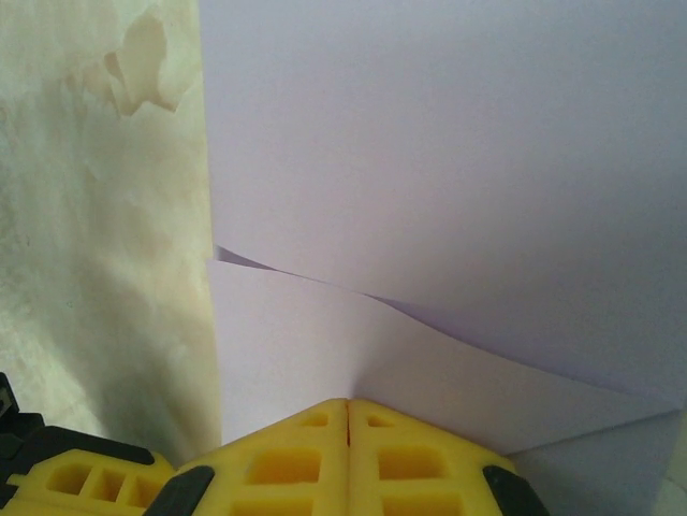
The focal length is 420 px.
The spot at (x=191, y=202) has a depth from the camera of 122 millimetres.
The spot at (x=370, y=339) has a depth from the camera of 88 millimetres.
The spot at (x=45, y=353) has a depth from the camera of 245 millimetres.
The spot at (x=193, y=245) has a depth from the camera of 125 millimetres.
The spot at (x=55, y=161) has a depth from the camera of 186 millimetres.
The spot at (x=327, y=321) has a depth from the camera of 95 millimetres.
